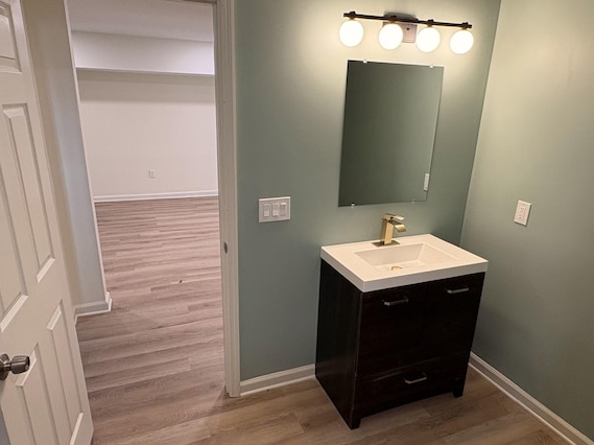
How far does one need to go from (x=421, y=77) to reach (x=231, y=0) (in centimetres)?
106

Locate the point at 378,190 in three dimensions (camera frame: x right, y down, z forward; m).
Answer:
(0.47, -0.18, 2.19)

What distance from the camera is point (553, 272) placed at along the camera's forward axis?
6.41 ft

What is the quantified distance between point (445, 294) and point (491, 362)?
82 centimetres

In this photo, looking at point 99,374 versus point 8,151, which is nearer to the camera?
point 8,151

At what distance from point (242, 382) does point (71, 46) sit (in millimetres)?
2426

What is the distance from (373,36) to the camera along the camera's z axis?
1.92m

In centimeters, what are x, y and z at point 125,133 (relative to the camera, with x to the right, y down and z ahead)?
(-276, -144, 632)

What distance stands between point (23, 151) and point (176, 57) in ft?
16.7

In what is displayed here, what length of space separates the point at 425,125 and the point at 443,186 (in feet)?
1.33

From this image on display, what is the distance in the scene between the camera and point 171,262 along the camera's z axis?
13.5 feet

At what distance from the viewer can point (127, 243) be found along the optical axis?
462cm

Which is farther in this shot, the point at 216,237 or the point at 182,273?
the point at 216,237

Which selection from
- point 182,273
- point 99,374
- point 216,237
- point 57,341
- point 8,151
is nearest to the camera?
point 8,151

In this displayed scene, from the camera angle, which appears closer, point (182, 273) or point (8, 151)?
point (8, 151)

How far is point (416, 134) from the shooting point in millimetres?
2185

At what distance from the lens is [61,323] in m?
1.58

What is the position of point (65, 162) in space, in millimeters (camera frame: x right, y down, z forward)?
(-1618, -418, 2734)

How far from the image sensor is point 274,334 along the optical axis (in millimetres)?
2215

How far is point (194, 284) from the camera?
3621mm

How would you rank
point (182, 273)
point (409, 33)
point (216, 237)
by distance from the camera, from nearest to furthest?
point (409, 33), point (182, 273), point (216, 237)

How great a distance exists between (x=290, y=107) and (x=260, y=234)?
25.7 inches

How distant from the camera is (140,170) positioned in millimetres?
6519
